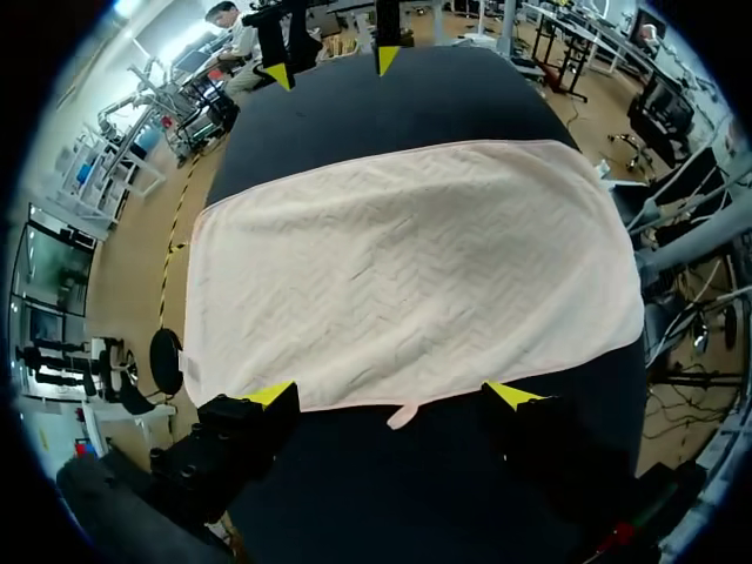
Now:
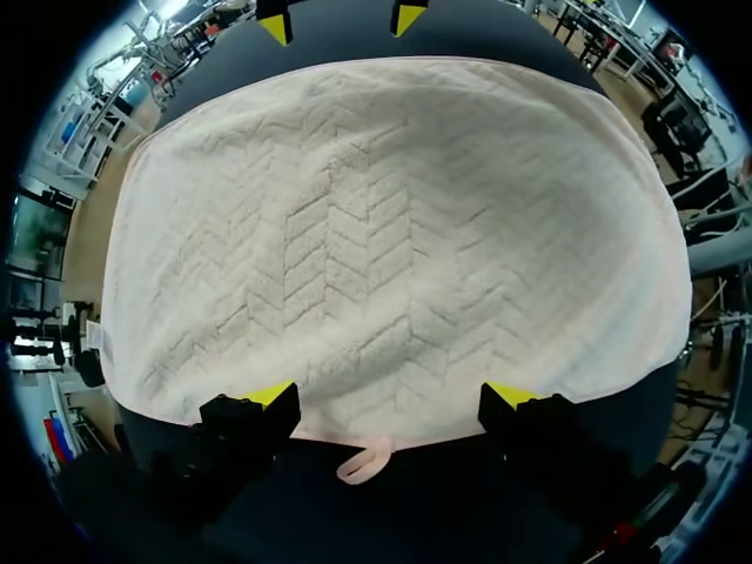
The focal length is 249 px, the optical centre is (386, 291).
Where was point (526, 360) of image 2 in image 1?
[492, 349]
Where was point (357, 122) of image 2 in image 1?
[383, 217]
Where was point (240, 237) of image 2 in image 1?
[320, 292]
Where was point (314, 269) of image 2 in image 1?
[369, 308]
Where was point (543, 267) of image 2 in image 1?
[498, 294]
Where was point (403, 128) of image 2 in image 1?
[411, 219]
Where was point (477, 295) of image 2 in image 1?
[458, 315]
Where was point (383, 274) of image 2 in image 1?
[407, 308]
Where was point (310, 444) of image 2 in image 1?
[371, 409]
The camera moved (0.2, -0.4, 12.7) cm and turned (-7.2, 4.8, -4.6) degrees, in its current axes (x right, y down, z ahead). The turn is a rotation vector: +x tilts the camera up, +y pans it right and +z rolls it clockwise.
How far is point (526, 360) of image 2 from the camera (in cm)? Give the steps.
In image 1: (492, 349)
Lens distortion: too large to triangulate
Depth ≈ 13.2 cm
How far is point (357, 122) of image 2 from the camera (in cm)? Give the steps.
In image 1: (383, 217)
Lens distortion: too large to triangulate
Depth ≈ 15.4 cm
